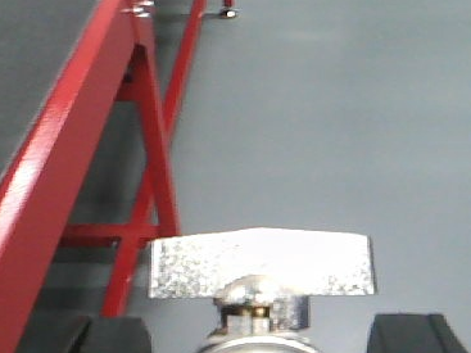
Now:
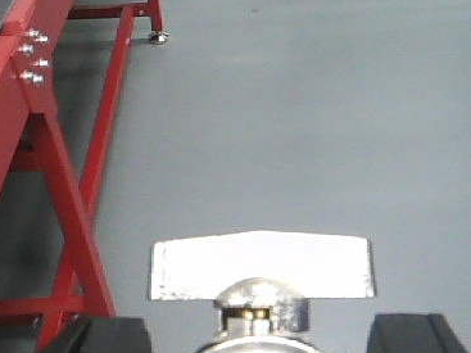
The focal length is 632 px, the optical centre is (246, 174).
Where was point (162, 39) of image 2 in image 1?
[231, 14]
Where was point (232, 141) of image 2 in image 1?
[294, 108]
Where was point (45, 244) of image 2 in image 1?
[121, 185]
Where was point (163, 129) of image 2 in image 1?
[230, 93]
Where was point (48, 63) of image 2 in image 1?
[152, 4]
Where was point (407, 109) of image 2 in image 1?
[463, 88]
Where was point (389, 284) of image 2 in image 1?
[435, 241]
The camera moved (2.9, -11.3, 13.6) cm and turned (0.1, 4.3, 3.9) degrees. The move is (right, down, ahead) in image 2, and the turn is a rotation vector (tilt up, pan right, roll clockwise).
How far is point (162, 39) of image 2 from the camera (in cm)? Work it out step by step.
In image 1: (231, 14)
Lens distortion: small
Without the rotation = (231, 14) rotated by (-0.1, -4.3, -3.9) degrees = (173, 17)
Shift in y = 17 - 39 = -22 px
Pixels from centre = 17 - 174 = -157 px
Depth = (focal length * move down - pixels from centre * move ahead) / shift = (632 * (-11.3) - (-157) * 13.6) / (-22) = (-7141.6 - (-2135.2)) / (-22) = -5006.4 / (-22) = 227.6 cm
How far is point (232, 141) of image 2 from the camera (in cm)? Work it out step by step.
In image 1: (294, 108)
Lens distortion: small
Without the rotation = (294, 108) rotated by (-0.1, -4.3, -3.9) degrees = (242, 108)
Shift in y = 108 - 141 = -33 px
Pixels from centre = 108 - 174 = -66 px
Depth = (focal length * move down - pixels from centre * move ahead) / shift = (632 * (-11.3) - (-66) * 13.6) / (-33) = (-7141.6 - (-897.6)) / (-33) = -6244 / (-33) = 189.2 cm
